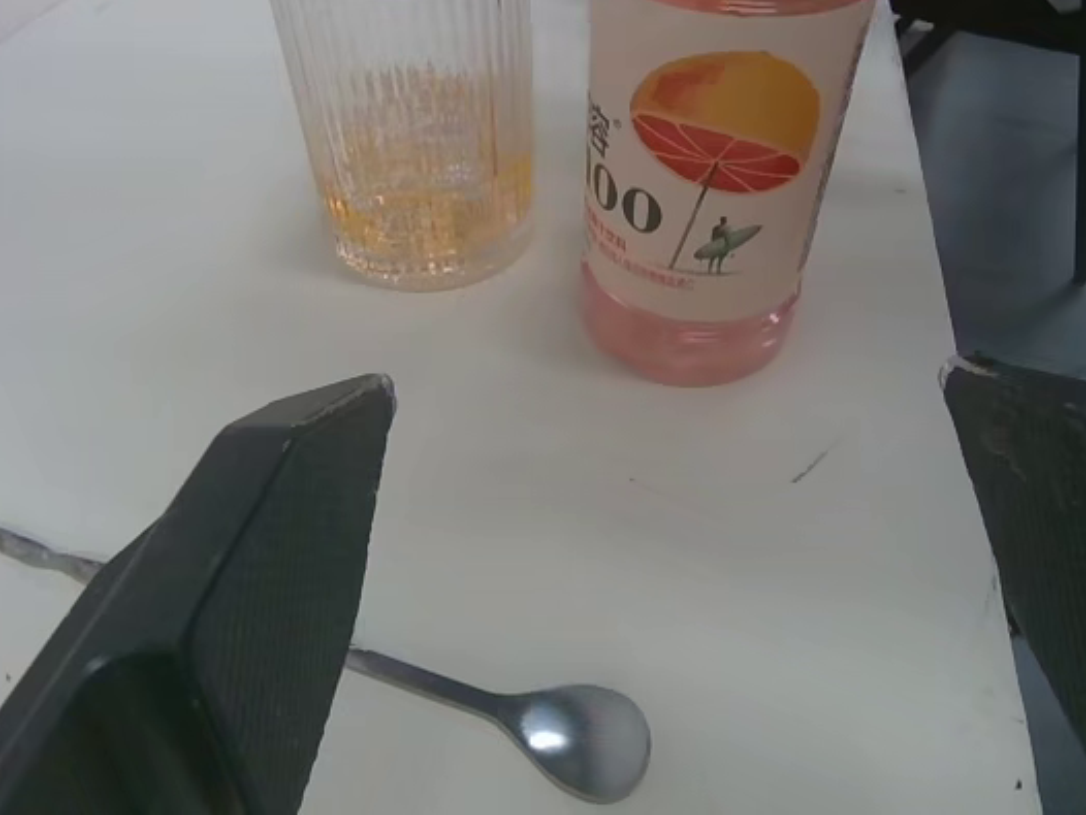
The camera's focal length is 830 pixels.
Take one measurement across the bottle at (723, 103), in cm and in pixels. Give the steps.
Real size: about 5.7 cm
Edge pixels: (590, 100), (846, 106)
Apparent size = sqrt((846 - 590)^2 + (106 - 100)^2) = 256 px
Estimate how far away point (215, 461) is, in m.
0.07
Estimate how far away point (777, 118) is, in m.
0.17
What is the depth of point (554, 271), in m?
0.27
